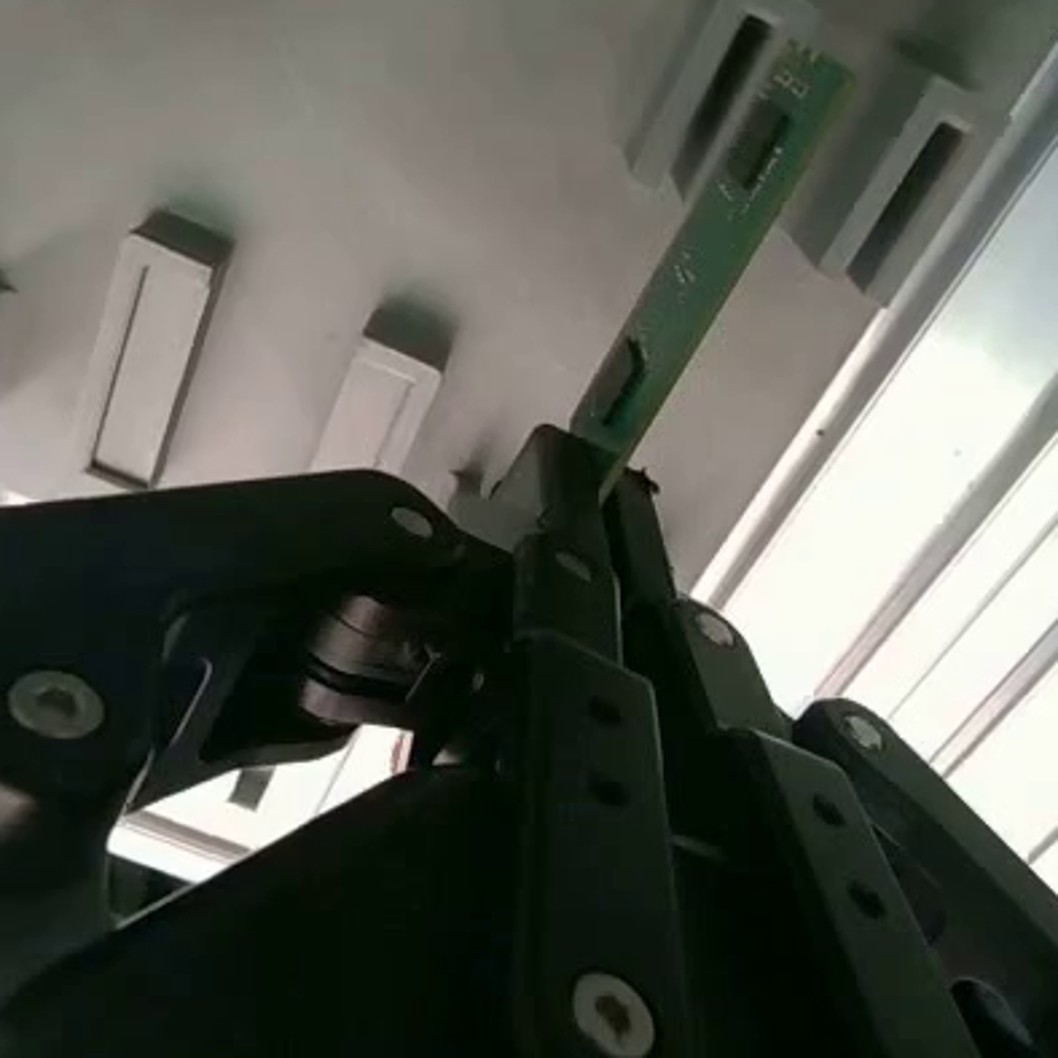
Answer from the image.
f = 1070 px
Where along the depth axis is the ram, counting from the camera? I need it in centimeters. Reply in plain English.
The camera's distance to the ram comes out to 15.5 centimetres.
How long do you think the ram is? I need it in centimeters. Reply in plain English.
At its longest, the ram measures roughly 6.2 centimetres.
How far does the camera sit from the tray? I need it in centimeters. Reply in plain English.
The depth of the tray is 19.3 centimetres.
